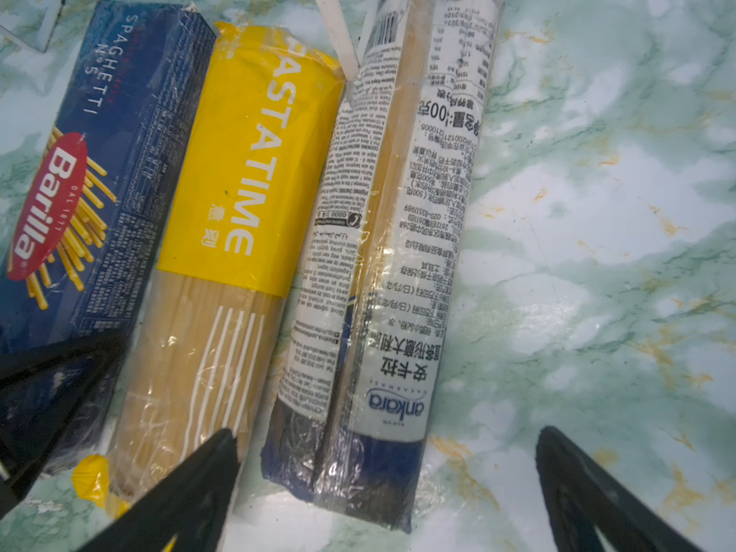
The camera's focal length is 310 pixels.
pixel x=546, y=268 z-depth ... 15.8 centimetres
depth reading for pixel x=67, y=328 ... 17.3 centimetres
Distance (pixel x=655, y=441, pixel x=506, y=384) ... 6.7 centimetres
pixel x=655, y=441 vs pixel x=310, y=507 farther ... Pixel x=310, y=507
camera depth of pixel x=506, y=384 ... 15.6 centimetres
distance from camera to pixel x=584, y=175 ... 16.0 centimetres
